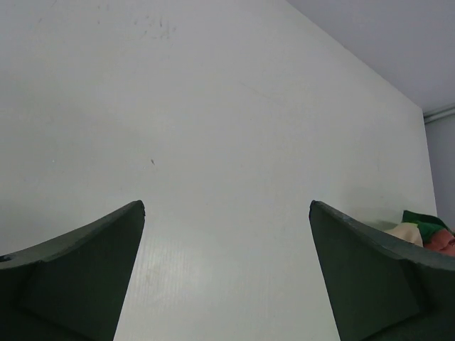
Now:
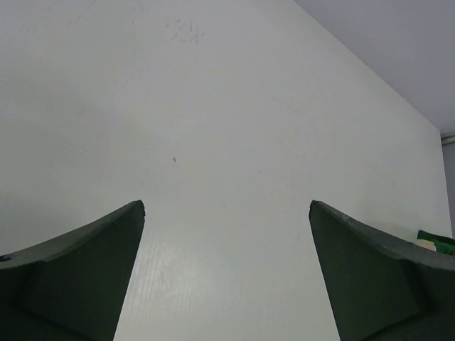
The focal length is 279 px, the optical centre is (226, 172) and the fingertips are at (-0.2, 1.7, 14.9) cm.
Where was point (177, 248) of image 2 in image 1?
[161, 250]
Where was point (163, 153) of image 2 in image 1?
[144, 152]
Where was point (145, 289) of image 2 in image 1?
[131, 293]
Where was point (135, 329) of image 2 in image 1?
[124, 334]
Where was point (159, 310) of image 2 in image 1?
[147, 313]
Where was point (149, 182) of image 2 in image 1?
[132, 182]
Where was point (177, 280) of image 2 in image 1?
[163, 282]
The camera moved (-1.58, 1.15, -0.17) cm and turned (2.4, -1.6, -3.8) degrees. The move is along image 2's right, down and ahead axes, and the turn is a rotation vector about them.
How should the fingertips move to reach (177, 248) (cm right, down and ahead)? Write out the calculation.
In image 1: (161, 250)
Lens distortion: small
Corrected for the turn = (161, 250) rotated by (-2.4, 1.6, 3.8) degrees = (163, 258)
Shift in x = 163 - 177 = -14 px
Pixels from centre = 163 - 226 = -63 px
Depth = (focal length * move right - pixels from centre * move ahead) / shift = (279 * (-1.58) - (-63) * (-0.17)) / (-14) = (-440.82 - 10.71) / (-14) = -451.53 / (-14) = 32.3 cm
Right of the camera = (x - centre x) * depth / focal length = (177 - 226) * 32.3 / 279 = -5.7 cm
Down from the camera = (y - centre y) * depth / focal length = (248 - 172) * 32.3 / 279 = 8.8 cm
Offset = (right, down, depth) - fingertips = (-5.7, 8.8, 32.3) - (-0.2, 1.7, 14.9) = (-5.5, 7.1, 17.4) cm
Between the fingers? no
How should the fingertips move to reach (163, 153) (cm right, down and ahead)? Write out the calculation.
In image 1: (144, 152)
Lens distortion: small
Corrected for the turn = (144, 152) rotated by (-2.4, 1.6, 3.8) degrees = (154, 159)
Shift in x = 154 - 163 = -9 px, too small to triangulate
Estimated depth ≈ 33.5 cm
Right of the camera = (x - centre x) * depth / focal length = (163 - 226) * 33.5 / 279 = -7.6 cm
Down from the camera = (y - centre y) * depth / focal length = (153 - 172) * 33.5 / 279 = -2.3 cm
Offset = (right, down, depth) - fingertips = (-7.6, -2.3, 33.5) - (-0.2, 1.7, 14.9) = (-7.4, -4.0, 18.6) cm
Between the fingers? no
